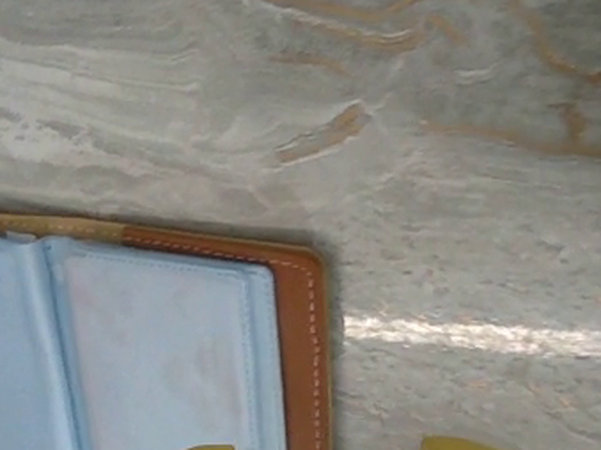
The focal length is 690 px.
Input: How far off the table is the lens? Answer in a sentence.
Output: It's 14.1 cm up.
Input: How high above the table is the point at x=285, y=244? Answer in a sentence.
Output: Its height is 0.0 cm.
